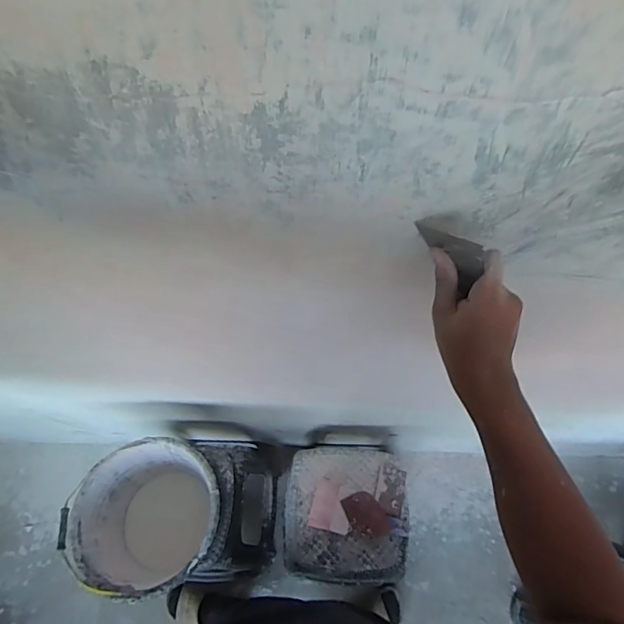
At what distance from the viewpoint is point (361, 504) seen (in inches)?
40.22

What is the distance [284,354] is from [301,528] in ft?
1.533

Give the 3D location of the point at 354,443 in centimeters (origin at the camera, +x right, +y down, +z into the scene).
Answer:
(12.9, 40.5, 135.0)

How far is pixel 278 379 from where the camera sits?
0.927 m

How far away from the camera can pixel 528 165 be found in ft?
1.051

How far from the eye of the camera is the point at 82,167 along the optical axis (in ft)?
1.127

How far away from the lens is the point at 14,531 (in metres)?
1.606

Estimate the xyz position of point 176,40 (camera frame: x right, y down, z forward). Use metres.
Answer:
(-0.076, -0.153, 0.247)

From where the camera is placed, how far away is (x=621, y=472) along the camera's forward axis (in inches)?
59.23

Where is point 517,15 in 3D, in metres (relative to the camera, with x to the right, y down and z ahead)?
(0.106, -0.153, 0.227)

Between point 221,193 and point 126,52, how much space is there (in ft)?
0.412

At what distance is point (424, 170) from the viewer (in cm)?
32.8

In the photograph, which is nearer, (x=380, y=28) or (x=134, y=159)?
(x=380, y=28)

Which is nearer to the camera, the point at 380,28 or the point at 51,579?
the point at 380,28

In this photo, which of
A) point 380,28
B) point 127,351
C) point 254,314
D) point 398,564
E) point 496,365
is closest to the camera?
point 380,28

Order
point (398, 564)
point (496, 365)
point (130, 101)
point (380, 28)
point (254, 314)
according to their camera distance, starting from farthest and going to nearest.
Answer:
point (398, 564) > point (254, 314) > point (496, 365) > point (130, 101) > point (380, 28)

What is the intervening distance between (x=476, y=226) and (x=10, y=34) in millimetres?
357

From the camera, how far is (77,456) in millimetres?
1719

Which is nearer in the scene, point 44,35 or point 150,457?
point 44,35

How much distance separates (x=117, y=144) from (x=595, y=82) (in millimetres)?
316

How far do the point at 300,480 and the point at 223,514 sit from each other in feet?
0.667

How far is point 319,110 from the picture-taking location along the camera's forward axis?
0.286 m

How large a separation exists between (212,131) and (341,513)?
0.954 metres
